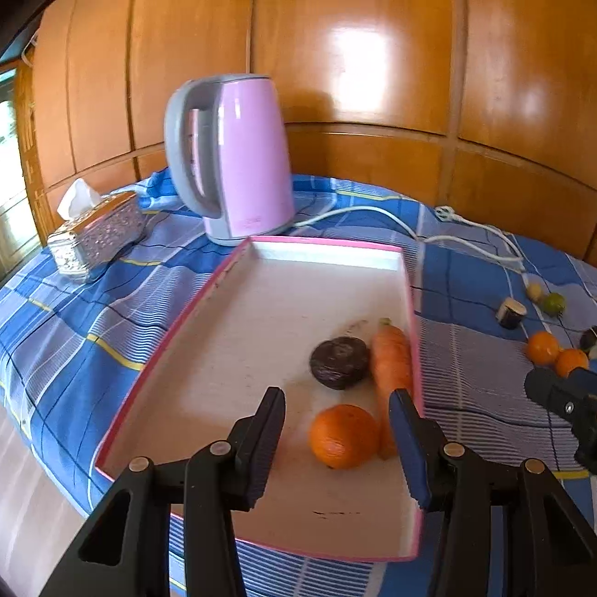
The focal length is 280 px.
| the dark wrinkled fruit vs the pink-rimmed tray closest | The dark wrinkled fruit |
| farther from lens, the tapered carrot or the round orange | The tapered carrot |
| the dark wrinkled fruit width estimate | 4 centimetres |
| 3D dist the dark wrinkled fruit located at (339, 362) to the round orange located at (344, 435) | 6 centimetres |
